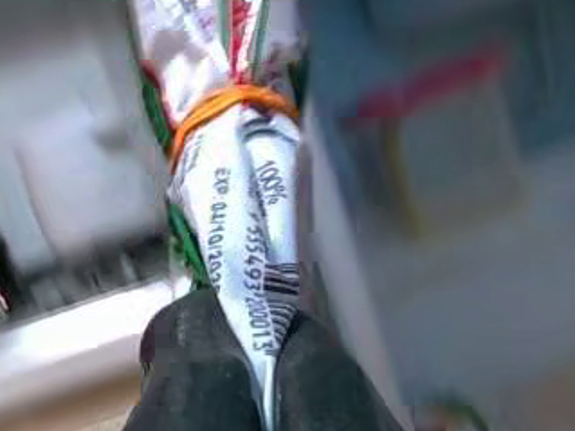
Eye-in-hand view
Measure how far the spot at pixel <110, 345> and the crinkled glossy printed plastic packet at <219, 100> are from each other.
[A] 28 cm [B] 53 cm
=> [B]
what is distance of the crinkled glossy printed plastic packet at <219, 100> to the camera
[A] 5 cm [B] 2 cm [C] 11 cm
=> [C]
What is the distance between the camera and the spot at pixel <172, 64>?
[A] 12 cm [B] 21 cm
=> [A]
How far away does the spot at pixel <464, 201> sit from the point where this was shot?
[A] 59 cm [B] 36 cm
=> [B]
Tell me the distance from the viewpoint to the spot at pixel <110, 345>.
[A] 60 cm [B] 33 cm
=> [A]
